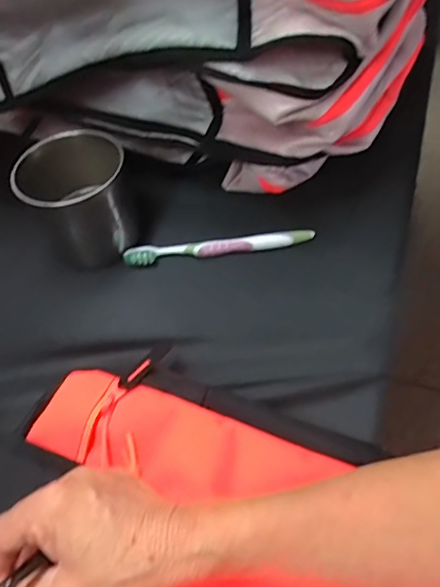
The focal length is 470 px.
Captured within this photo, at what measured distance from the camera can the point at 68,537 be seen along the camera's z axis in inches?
9.92

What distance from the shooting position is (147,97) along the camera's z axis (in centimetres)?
48.6

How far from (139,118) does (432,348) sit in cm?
99.6

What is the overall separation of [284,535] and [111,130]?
17.07 inches

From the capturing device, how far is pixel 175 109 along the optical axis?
0.48m

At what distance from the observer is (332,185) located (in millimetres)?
498

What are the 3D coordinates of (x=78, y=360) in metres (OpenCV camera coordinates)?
(-0.125, 0.059, 0.414)

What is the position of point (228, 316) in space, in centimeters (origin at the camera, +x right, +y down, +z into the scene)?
(0.7, 2.1, 42.7)

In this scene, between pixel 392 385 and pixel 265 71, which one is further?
pixel 392 385

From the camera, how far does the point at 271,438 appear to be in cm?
33.7

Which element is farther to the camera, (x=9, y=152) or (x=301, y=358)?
(x=9, y=152)

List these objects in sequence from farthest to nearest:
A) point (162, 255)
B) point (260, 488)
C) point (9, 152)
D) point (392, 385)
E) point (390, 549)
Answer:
point (392, 385) > point (9, 152) > point (162, 255) > point (260, 488) > point (390, 549)

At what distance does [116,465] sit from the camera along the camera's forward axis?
0.32 metres

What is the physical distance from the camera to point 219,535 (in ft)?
0.83

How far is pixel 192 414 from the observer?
1.116 feet

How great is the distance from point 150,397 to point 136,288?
0.452 feet

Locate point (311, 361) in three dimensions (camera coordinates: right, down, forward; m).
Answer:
(0.075, 0.055, 0.385)

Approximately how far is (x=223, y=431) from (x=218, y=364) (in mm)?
73

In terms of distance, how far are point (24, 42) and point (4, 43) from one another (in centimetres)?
2.0

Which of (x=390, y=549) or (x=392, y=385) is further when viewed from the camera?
(x=392, y=385)

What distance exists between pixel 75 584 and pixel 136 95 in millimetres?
433

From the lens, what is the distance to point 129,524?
25.8cm

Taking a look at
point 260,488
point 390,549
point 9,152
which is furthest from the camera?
point 9,152
